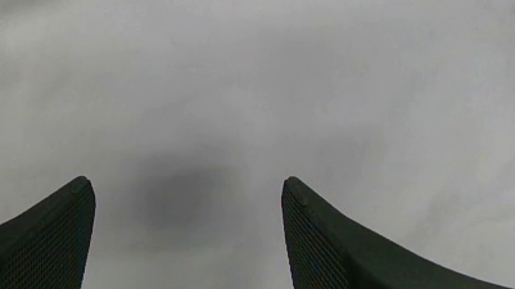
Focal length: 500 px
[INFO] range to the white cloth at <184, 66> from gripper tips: 5.4 centimeters
